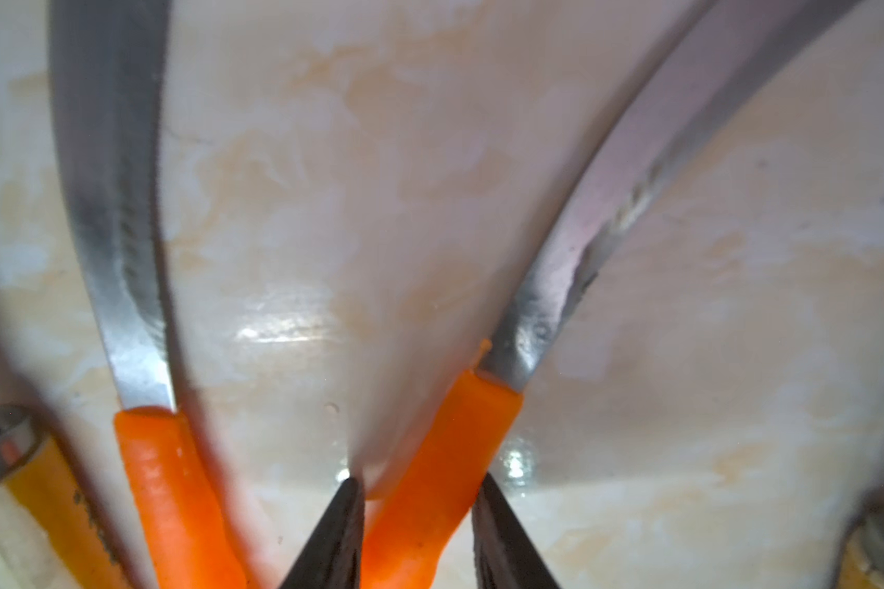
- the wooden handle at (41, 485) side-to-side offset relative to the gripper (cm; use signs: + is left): 9.0
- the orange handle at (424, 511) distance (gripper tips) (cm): 1.5
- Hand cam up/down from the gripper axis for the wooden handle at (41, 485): up
